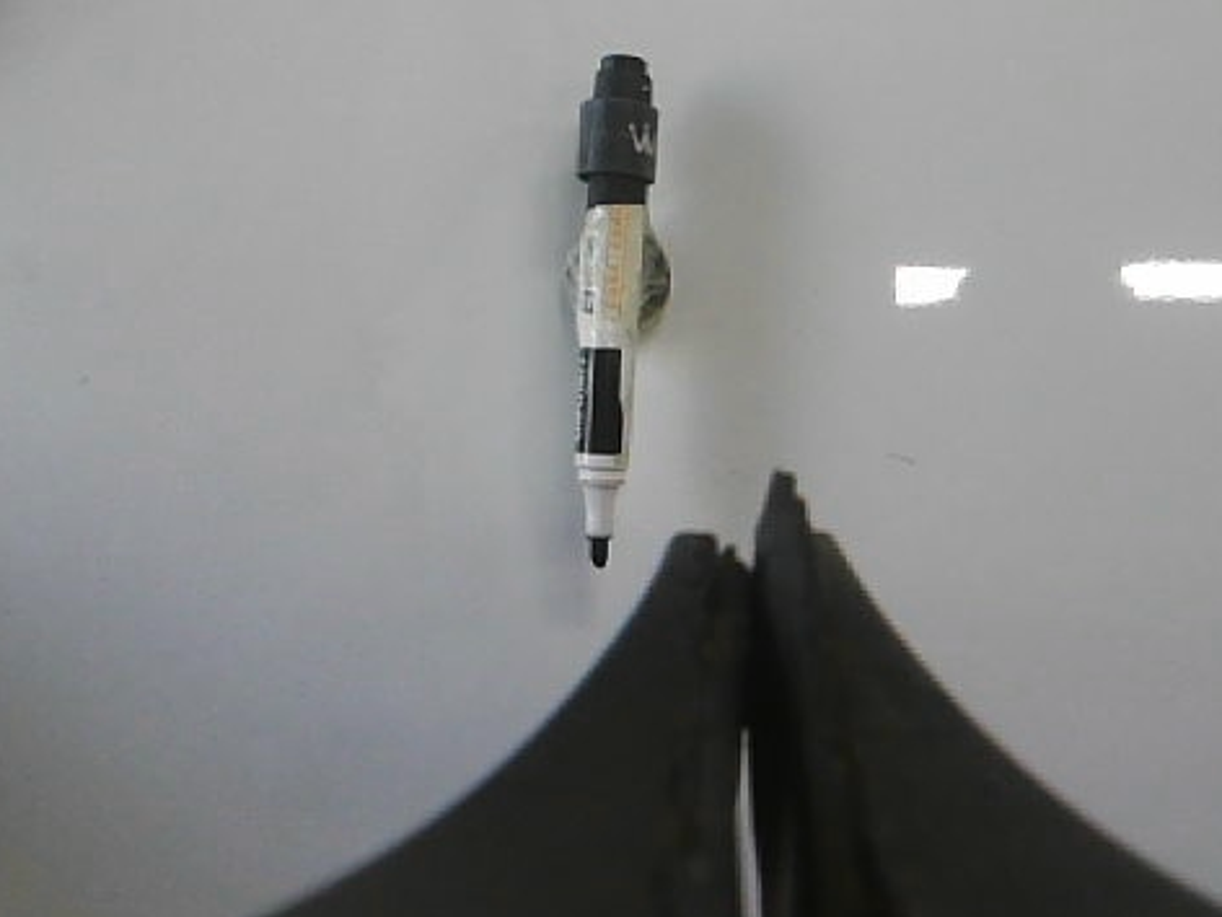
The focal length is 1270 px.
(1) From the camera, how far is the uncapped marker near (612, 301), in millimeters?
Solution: 339
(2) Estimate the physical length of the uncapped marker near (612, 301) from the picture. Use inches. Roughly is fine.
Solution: 5
